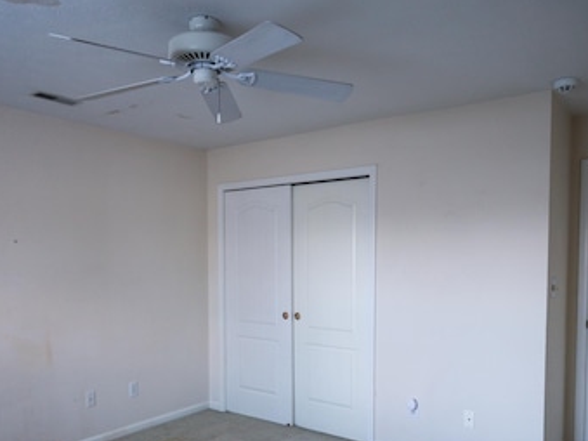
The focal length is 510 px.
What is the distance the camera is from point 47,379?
355 centimetres

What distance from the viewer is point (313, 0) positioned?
82.1 inches

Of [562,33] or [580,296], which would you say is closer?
[562,33]

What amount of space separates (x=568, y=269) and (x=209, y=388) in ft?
10.6

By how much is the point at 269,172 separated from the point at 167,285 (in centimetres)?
132

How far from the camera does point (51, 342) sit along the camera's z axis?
11.8 feet

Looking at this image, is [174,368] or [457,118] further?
[174,368]

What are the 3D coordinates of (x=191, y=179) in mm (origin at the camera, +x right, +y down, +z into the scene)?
(-924, -347, 4722)

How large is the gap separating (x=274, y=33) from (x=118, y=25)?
2.89ft

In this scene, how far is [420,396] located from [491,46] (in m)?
2.24

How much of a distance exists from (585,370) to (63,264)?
12.5 ft

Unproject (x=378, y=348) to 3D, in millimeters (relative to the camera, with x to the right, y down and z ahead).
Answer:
(624, 943, 3680)

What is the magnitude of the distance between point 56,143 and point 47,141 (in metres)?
0.06

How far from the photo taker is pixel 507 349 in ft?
10.3

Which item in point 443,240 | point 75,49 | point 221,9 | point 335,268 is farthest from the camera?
point 335,268

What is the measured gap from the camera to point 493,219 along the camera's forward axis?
3266 mm

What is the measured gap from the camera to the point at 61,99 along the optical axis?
3319 millimetres

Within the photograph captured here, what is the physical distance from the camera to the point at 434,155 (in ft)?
11.6

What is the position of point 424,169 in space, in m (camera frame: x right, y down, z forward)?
(0.89, -0.33, 3.58)

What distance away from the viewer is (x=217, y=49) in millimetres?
1967

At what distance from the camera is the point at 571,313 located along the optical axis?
3.59 metres

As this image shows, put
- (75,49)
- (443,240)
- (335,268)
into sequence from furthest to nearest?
(335,268), (443,240), (75,49)
